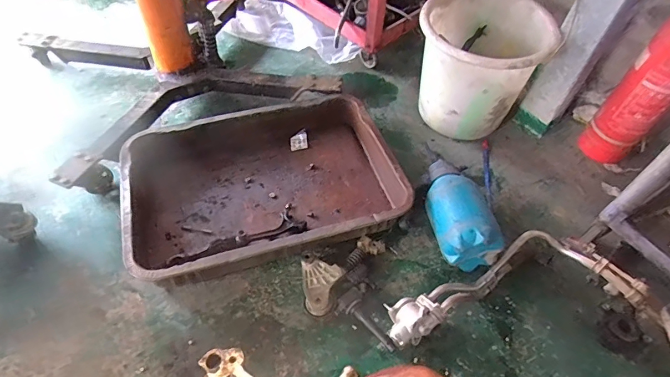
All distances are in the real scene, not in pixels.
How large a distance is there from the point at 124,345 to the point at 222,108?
703mm

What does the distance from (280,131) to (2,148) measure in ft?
2.369

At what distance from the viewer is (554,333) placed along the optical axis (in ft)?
2.847

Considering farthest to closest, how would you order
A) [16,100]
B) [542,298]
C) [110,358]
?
[16,100]
[542,298]
[110,358]

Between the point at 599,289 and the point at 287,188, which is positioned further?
the point at 287,188

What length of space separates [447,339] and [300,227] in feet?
1.327

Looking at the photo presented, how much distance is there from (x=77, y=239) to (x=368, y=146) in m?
0.725

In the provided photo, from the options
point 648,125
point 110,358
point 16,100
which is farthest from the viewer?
point 16,100

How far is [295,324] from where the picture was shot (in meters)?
0.856

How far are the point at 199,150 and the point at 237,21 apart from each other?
56.2cm

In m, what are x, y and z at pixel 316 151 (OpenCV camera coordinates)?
(-0.052, -0.104, 1.151)

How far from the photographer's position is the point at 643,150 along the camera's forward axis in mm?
1062

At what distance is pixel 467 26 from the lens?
1.108 metres

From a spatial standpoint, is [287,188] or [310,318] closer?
[310,318]

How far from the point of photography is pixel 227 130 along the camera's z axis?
111.7cm

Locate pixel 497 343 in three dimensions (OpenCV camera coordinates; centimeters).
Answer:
(33.8, 32.3, 86.3)

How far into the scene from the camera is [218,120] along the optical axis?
3.614 feet

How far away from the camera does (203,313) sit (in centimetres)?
86.9

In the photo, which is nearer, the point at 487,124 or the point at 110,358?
the point at 110,358

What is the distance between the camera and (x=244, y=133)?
1.136 meters

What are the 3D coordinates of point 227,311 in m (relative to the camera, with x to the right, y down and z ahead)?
(-0.227, 0.260, 0.875)

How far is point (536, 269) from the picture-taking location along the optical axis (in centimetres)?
93.5

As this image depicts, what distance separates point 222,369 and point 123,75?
1207mm
